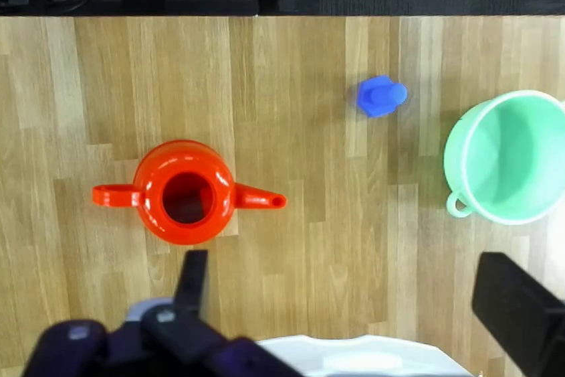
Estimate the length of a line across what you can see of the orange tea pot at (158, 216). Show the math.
Actual size ≈ 10.5 cm
Edges: (164, 241), (214, 150)
Apparent size = √((214 − 164)² + (241 − 150)²) = 104 px
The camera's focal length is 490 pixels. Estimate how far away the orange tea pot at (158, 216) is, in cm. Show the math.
Distance = focal length × actual size ÷ apparent size = 490 × 10.5 ÷ 104 = 49.5 cm
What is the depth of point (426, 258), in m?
0.64
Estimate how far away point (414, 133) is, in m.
0.60
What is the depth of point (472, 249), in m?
0.65
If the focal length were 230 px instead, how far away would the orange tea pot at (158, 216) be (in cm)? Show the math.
Distance = focal length × actual size ÷ apparent size = 230 × 10.5 ÷ 104 = 23.2 cm
